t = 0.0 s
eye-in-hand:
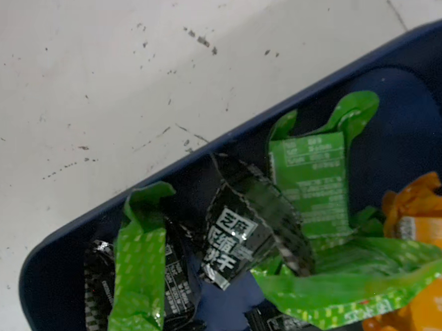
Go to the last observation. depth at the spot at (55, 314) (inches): 5.1
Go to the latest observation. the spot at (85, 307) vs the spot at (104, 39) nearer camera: spot at (85, 307)
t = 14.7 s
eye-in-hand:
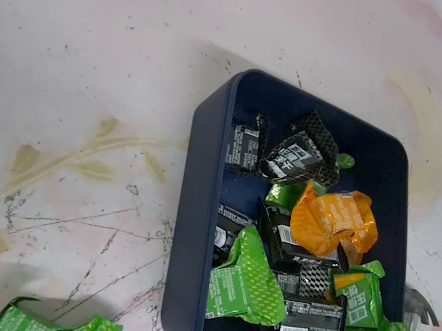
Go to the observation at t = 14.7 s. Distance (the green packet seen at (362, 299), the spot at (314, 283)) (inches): 1.6
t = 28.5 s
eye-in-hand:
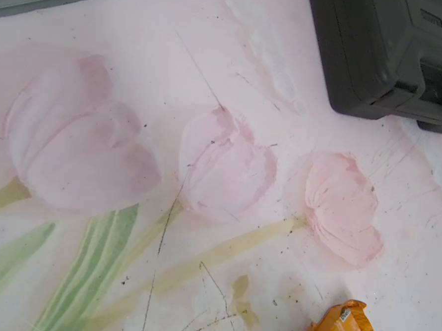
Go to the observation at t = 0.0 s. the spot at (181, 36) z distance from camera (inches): 6.8
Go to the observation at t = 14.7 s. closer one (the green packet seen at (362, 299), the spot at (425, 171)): green packet seen at (362, 299)
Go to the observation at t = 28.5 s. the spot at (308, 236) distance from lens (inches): 11.7
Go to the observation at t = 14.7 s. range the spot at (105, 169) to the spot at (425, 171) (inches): 15.1
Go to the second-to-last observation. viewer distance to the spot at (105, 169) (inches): 9.1
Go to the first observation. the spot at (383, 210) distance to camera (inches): 5.6
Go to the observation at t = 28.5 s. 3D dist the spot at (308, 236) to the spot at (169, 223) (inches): 5.2
